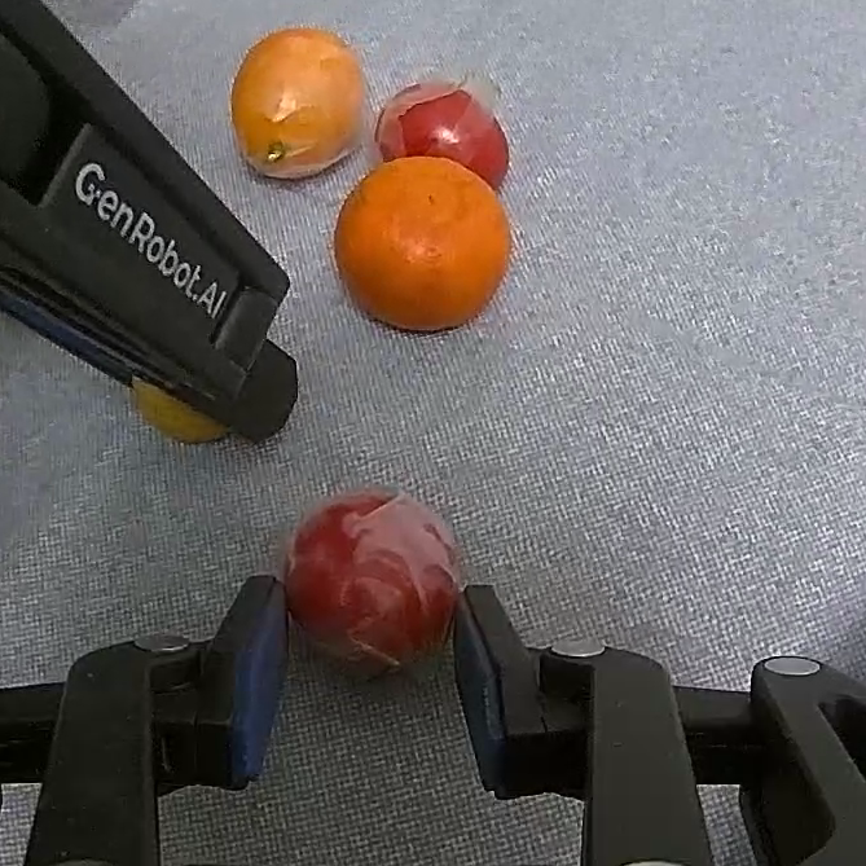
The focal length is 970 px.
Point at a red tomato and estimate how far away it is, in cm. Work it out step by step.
Pixel: (377, 576)
Opposite edges: (344, 660), (399, 494)
Size in pixels = √((399 − 344)² + (660 − 494)²) = 175 px
Physical size ≈ 2.5 cm
Depth = focal length × physical size ÷ size in pixels = 970 × 2.5 ÷ 175 = 13.9 cm
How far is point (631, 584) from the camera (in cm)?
17.6
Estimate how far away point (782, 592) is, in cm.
17.0
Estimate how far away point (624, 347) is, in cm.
20.7
